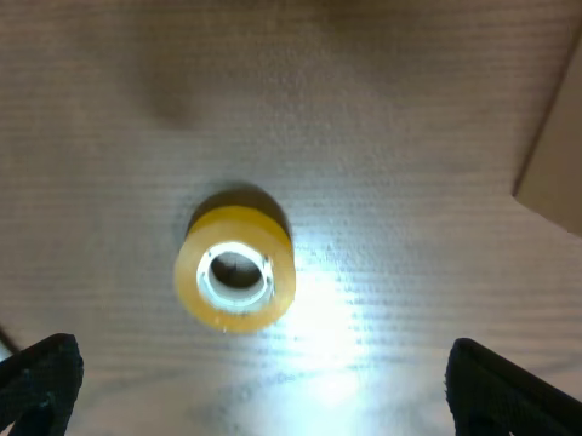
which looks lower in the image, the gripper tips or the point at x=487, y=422 the point at x=487, y=422
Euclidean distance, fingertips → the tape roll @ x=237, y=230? 7.7 cm
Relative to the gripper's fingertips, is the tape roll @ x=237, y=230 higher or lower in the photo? higher
